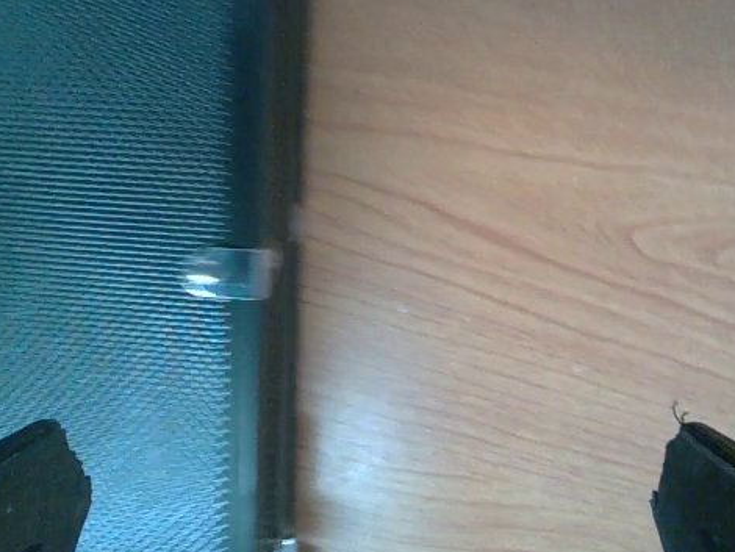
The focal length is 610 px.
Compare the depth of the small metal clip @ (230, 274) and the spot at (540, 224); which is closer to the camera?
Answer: The small metal clip @ (230, 274)
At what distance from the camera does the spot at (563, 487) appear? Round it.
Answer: 0.21 m
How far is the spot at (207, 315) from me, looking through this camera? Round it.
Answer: 0.13 m
